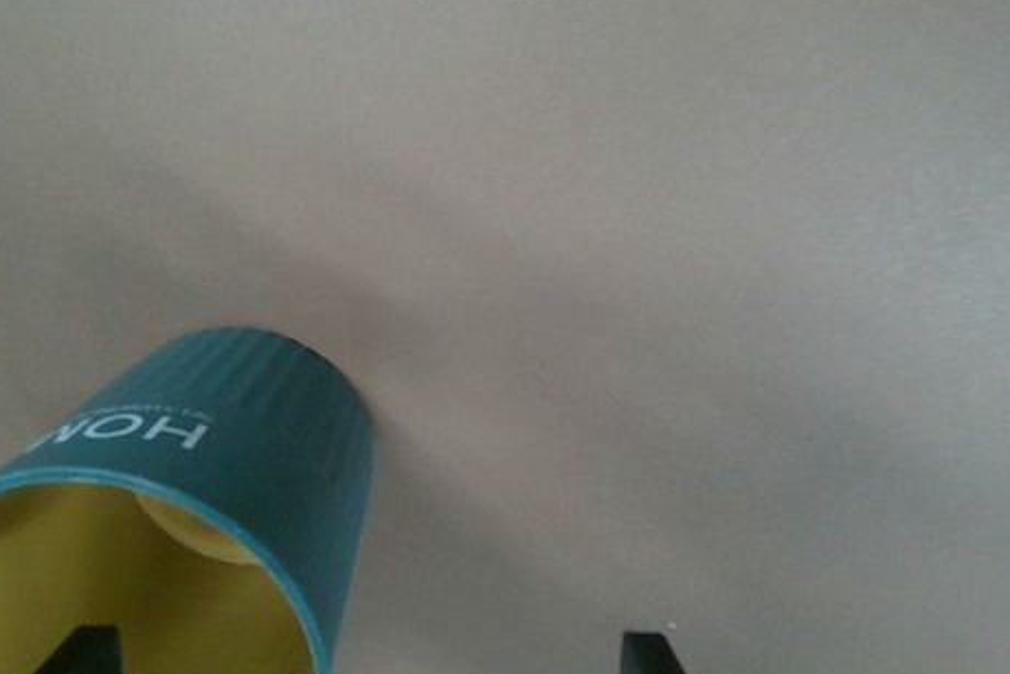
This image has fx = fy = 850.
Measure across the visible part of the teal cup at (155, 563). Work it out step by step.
Real size ≈ 6.9 cm
Edge pixels: (4, 468), (327, 672)
Apparent size = √((327 − 4)² + (672 − 468)²) = 382 px
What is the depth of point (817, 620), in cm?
25.1
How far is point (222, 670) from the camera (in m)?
0.208
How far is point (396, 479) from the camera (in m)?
0.245
